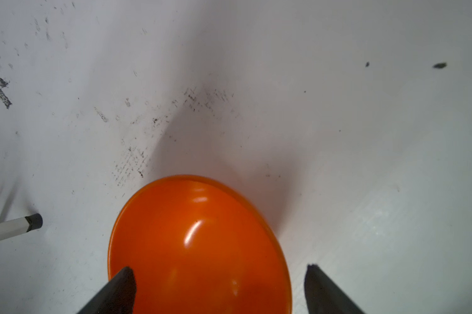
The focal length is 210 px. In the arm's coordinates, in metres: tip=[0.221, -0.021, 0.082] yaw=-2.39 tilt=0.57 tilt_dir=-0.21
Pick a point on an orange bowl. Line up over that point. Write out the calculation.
Orange bowl: pixel (218, 262)
Going straight down, the gripper lands at: (250, 224)
Error right in the picture ≈ -0.021 m
Error up in the picture ≈ -0.024 m
Picture right, in the arm's axes = (cos(yaw), sin(yaw)) = (cos(-2.39), sin(-2.39)) = (-0.731, -0.683)
Picture up, in the arm's axes = (-sin(yaw), cos(yaw)) = (0.683, -0.731)
Move = error right * picture right + error up * picture up = -0.021 * (-0.731, -0.683) + (-0.024) * (0.683, -0.731) = (-0.001, 0.032) m
New position = tip + move = (0.221, -0.021) + (-0.001, 0.032) = (0.220, 0.011) m
Distance to move = sqrt((-0.001)^2 + 0.032^2) = 0.032 m
Lined up to begin with (within 0.02 m)? 0.032 >= 0.02, so no
